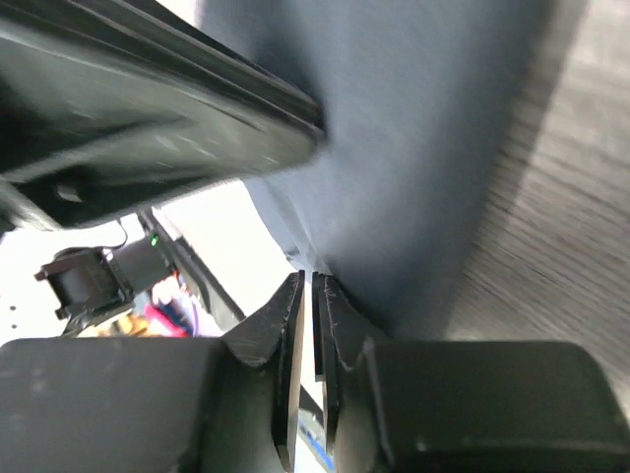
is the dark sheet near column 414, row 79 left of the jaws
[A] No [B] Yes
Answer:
[A] No
